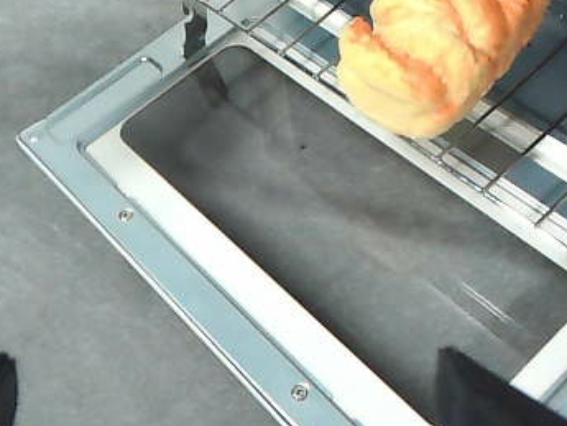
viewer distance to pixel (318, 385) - 304 millimetres.
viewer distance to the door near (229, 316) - 321 millimetres.
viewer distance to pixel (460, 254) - 369 millimetres.
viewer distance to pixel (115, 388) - 348 millimetres.
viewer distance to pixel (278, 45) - 441 millimetres.
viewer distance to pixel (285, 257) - 378 millimetres.
